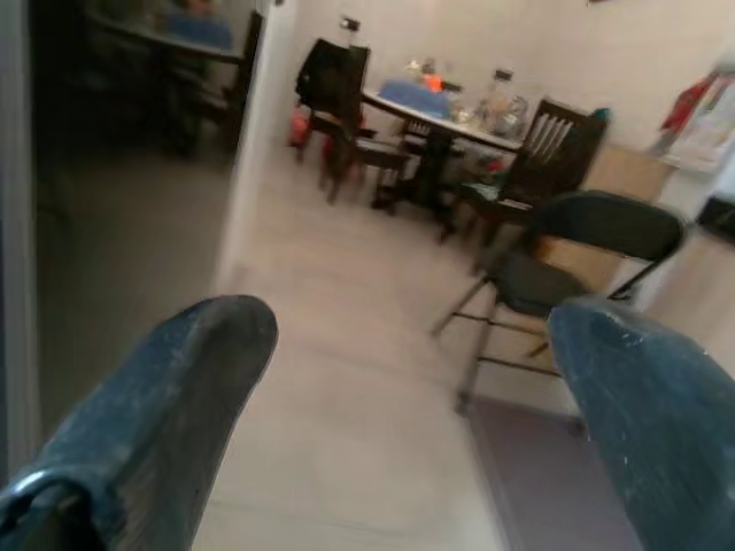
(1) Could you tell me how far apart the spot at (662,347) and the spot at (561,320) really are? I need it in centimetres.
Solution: 2.7 cm
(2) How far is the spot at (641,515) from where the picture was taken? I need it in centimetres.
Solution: 7.3 cm
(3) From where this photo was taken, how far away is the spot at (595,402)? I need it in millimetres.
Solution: 84 mm
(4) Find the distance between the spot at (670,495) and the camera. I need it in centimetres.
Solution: 6.7 cm
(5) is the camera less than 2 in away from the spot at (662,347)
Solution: no
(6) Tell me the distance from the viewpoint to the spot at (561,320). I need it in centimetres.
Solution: 9.9 cm
